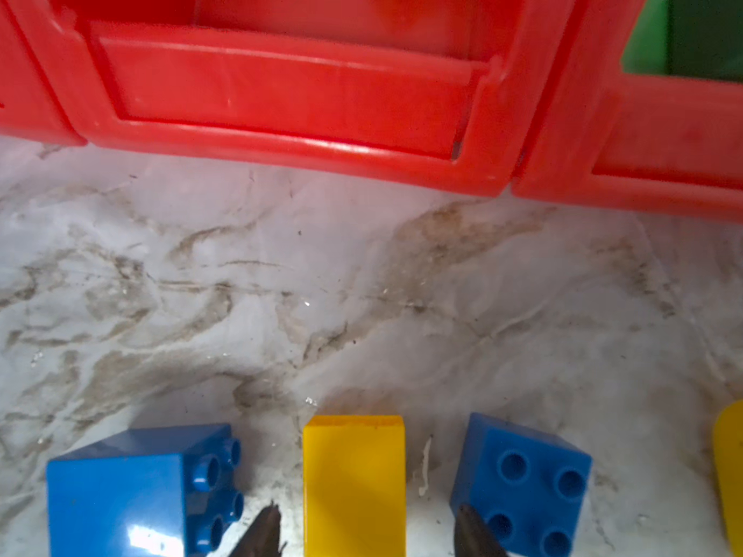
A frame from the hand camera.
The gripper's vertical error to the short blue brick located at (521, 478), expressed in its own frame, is 0.005 m up.
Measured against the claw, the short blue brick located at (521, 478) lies right.
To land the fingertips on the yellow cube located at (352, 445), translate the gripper 0.004 m to the left, 0.006 m up and 0.021 m forward.
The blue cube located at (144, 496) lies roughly 0.059 m from the fingertips.
